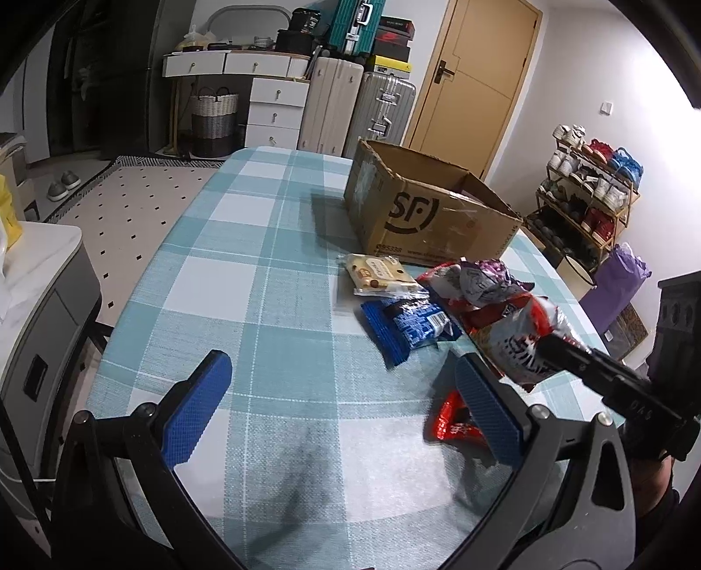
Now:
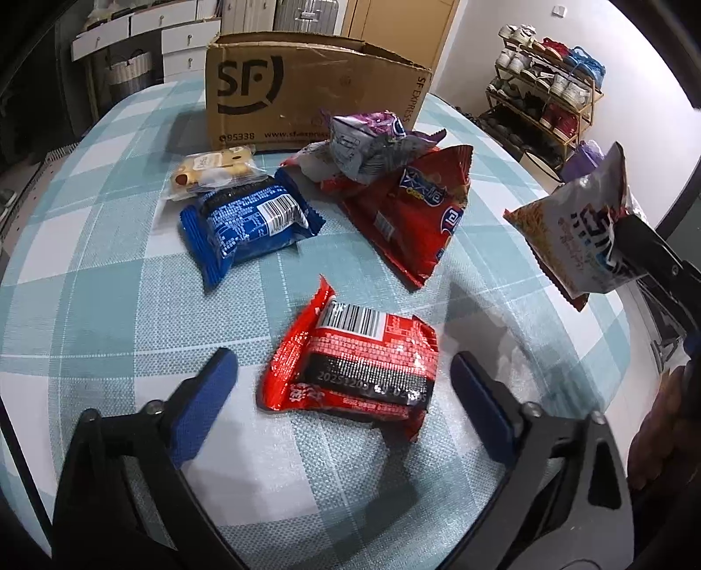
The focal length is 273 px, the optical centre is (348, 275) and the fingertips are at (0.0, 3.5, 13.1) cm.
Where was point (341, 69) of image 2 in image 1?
[471, 216]
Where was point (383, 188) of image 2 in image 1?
[490, 315]
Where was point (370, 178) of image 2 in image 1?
[482, 304]
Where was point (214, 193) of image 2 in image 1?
[396, 300]
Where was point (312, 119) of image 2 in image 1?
[441, 247]
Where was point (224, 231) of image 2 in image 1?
[411, 331]
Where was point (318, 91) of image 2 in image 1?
[452, 229]
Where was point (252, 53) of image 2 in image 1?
[421, 192]
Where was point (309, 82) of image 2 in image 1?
[448, 221]
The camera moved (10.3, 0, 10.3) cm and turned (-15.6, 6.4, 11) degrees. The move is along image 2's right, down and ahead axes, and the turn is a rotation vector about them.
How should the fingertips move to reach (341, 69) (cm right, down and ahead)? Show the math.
In image 1: (471, 216)
Lens distortion: too large to triangulate
Estimated depth ≈ 19.3 cm
Right of the camera ≈ -0.6 cm
Down from the camera ≈ -18.7 cm
Offset = (right, down, depth) - fingertips = (-0.6, -18.7, 19.3) - (0.0, 3.5, 13.1) = (-0.6, -22.2, 6.2) cm
Is that point where the fingertips would close? no
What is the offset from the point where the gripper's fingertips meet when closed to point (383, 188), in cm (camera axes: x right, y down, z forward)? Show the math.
In image 1: (490, 315)
Lens distortion: too large to triangulate
Estimated depth ≈ 18.4 cm
Right of the camera ≈ 2.5 cm
Down from the camera ≈ -6.1 cm
Offset = (right, down, depth) - fingertips = (2.5, -6.1, 18.4) - (0.0, 3.5, 13.1) = (2.5, -9.6, 5.3) cm
Is that point where the fingertips would close? no
